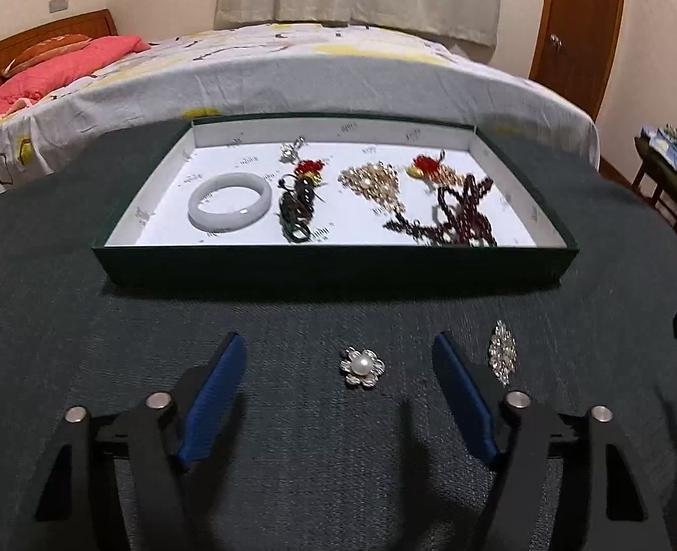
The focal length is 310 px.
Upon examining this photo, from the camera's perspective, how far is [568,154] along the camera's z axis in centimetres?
43.0

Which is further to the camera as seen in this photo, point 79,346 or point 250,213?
point 250,213

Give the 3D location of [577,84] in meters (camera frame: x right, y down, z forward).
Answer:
(1.805, -1.398, 1.500)

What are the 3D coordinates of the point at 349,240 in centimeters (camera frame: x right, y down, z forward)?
(0.8, -2.4, 21.4)

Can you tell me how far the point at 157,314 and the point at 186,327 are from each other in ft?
0.078

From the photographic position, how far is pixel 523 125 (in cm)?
47.7

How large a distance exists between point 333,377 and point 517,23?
2303 millimetres

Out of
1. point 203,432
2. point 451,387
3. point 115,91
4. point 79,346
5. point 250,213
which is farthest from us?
point 115,91

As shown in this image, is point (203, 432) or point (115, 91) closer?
point (203, 432)

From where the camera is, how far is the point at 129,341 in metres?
0.150

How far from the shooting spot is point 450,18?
1.263 meters

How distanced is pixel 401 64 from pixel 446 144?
22.8cm

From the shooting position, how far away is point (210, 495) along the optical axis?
10.3cm

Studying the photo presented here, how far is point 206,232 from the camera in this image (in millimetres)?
214

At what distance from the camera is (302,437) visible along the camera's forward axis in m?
0.127

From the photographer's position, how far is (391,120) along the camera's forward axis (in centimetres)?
30.6

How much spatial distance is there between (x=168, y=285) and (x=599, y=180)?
56.4 centimetres

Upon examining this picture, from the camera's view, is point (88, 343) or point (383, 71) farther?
point (383, 71)

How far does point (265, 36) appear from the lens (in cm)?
80.1

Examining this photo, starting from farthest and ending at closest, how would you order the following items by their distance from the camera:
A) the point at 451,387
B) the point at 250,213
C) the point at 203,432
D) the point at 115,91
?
the point at 115,91
the point at 250,213
the point at 451,387
the point at 203,432

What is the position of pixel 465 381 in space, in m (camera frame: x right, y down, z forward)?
(0.037, 0.032, 0.084)

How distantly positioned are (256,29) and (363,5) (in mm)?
646

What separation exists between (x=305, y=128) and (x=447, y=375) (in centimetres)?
29.1
